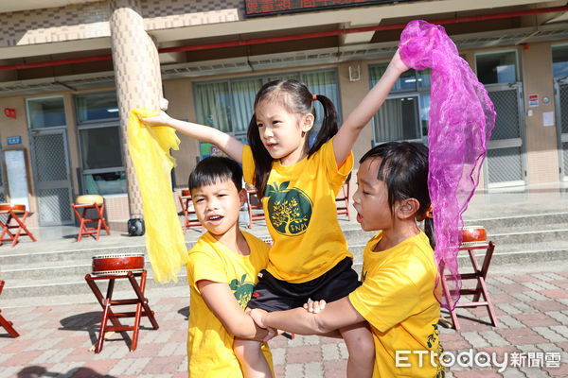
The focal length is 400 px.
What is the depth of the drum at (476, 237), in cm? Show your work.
Edges: (462, 235), (487, 235)
True size: about 23.3 cm
Size in the image = 487 - 462 = 25 px
Depth = focal length * true size / size in the image = 400 * 23.3 / 25 = 372.8 cm
